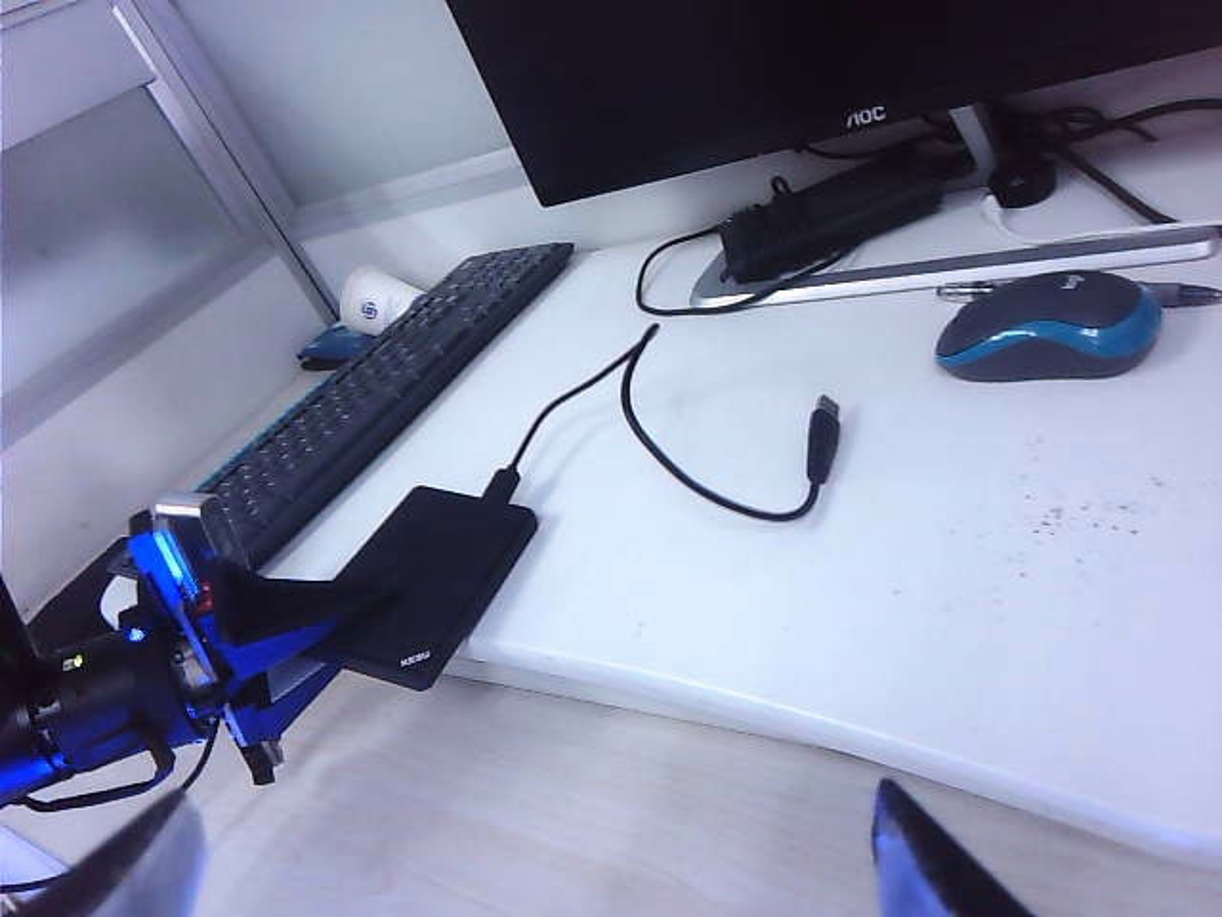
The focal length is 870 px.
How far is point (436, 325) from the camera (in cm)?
74.5
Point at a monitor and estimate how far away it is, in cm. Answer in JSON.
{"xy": [617, 94], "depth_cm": 59.8}
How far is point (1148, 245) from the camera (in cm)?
45.3
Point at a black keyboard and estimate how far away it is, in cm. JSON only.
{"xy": [302, 459], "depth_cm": 63.0}
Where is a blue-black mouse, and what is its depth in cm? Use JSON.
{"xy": [1066, 323], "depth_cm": 39.1}
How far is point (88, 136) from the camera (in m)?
0.85
